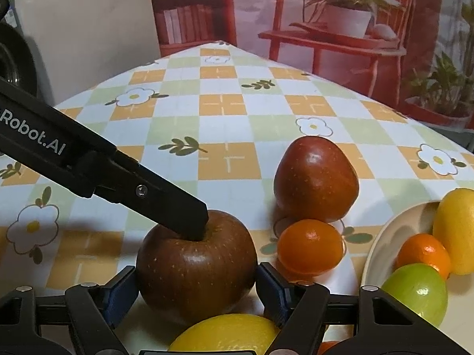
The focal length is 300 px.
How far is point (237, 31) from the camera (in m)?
0.693
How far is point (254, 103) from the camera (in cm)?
34.6
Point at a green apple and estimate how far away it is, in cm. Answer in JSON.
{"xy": [417, 286], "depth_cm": 11.9}
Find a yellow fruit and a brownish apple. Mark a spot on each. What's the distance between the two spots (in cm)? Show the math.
Yellow fruit: at (227, 332), depth ≈ 10.5 cm
Brownish apple: at (192, 282), depth ≈ 11.7 cm
Gap in the image plane ≈ 2.2 cm
Depth gap = 11.7 - 10.5 = 1.2 cm
Distance = √(gap in the image plane² + depth gap²) = √(2.2² + 1.2²) = 2.5 cm
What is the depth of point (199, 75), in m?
0.420
